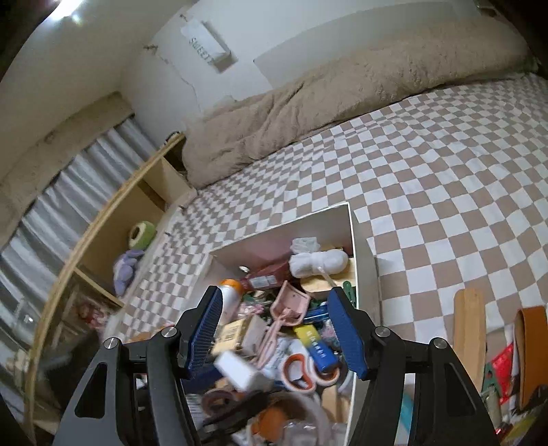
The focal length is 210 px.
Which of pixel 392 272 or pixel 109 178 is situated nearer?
pixel 392 272

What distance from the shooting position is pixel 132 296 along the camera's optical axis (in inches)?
25.96

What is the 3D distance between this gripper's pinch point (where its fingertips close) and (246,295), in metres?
0.21

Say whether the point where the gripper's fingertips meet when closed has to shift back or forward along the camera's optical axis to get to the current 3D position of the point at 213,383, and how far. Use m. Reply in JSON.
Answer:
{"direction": "forward", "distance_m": 0.030}

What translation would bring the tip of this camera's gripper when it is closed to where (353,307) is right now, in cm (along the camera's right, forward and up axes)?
(3.6, -3.7, 0.2)

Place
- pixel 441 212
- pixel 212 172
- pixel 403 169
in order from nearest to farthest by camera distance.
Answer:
1. pixel 441 212
2. pixel 403 169
3. pixel 212 172

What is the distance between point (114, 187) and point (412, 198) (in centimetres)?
133.1

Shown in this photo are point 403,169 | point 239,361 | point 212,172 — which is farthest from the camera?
point 212,172

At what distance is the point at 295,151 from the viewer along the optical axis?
731 millimetres

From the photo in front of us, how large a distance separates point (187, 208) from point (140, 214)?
0.34 metres

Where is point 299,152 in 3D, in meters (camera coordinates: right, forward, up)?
(0.083, 0.703, 0.294)

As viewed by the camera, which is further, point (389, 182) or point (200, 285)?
point (389, 182)

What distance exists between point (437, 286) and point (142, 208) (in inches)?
50.59

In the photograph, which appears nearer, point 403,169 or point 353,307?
point 353,307

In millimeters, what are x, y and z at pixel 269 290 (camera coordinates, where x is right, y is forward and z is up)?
(-11, 317, -82)

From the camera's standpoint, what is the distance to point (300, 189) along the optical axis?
1.756ft

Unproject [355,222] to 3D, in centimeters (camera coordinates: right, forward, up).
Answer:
(8.8, 22.4, 1.5)

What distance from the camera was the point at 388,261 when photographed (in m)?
0.28

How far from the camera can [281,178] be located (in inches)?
25.34

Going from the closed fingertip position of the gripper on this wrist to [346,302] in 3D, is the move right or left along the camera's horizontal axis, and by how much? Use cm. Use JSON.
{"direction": "right", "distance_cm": 3.4}

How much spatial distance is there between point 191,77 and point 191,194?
69.3cm

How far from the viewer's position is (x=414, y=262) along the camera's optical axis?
250 mm

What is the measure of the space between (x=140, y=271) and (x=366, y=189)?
33.48 inches

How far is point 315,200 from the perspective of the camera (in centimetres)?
47.1

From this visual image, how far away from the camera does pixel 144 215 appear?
1.03 meters

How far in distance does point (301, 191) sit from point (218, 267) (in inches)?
11.17

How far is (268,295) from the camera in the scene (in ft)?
1.02
